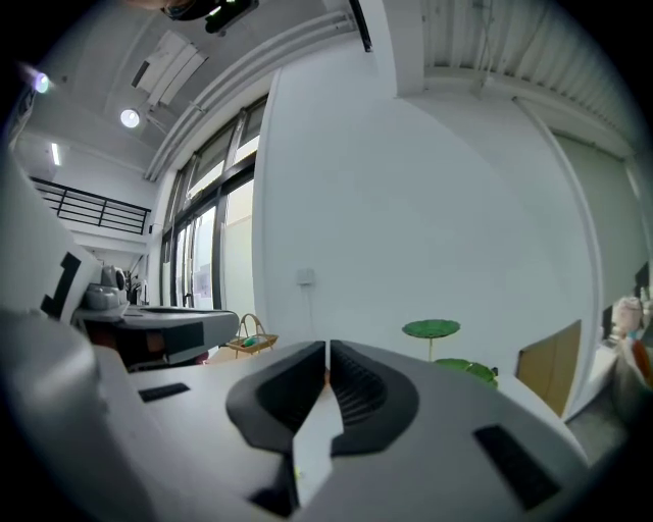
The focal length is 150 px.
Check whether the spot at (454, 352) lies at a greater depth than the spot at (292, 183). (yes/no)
No
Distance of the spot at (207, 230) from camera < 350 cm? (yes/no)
Yes
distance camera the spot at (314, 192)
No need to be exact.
About 84 cm
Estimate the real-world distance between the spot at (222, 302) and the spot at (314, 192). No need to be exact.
About 153 cm
